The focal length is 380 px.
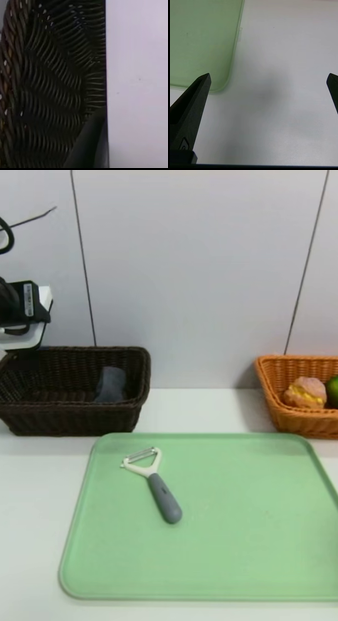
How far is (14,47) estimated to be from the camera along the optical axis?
10.54 inches

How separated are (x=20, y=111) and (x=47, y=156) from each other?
0.043 metres

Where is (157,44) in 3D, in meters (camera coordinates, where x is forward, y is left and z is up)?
(0.111, -0.021, 0.012)

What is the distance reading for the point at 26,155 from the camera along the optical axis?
0.865 ft

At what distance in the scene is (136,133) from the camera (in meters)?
0.110

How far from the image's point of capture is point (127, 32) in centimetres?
11.3

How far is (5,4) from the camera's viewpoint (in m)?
0.356

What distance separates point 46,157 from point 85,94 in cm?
8.4

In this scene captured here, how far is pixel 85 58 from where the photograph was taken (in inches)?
13.88

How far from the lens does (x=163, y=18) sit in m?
0.111

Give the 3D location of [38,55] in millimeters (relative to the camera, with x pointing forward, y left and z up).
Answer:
(292, 31, 20)

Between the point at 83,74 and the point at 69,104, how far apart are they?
0.038m

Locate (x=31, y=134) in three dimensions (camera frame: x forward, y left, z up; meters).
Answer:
(0.274, 0.034, -0.035)

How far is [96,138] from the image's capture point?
11.5 cm

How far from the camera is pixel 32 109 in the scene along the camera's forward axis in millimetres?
278
